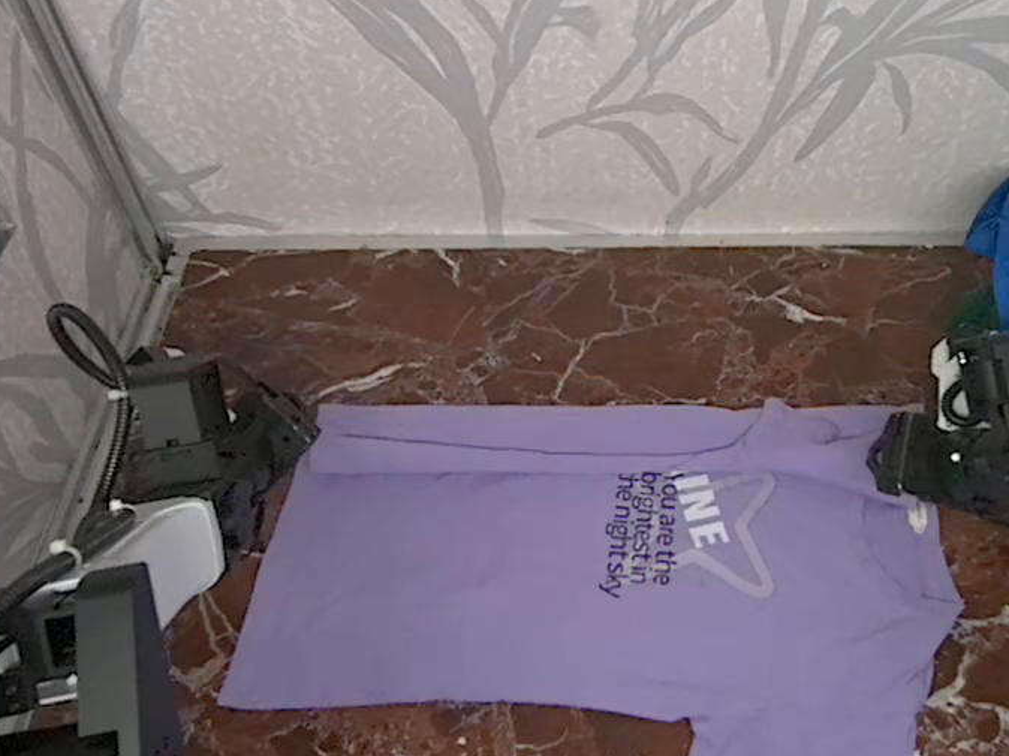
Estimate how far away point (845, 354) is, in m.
1.151
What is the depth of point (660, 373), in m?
1.144
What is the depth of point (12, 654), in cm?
50.9
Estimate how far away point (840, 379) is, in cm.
112.6
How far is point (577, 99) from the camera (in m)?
1.144
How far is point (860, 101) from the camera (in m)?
1.154
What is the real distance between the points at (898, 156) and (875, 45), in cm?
15.1
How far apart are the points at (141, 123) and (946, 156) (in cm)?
86.1
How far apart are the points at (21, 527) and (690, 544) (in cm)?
62.5
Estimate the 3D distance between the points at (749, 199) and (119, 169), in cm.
67.8
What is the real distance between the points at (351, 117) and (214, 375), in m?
0.455
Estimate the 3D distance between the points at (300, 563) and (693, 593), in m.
0.353
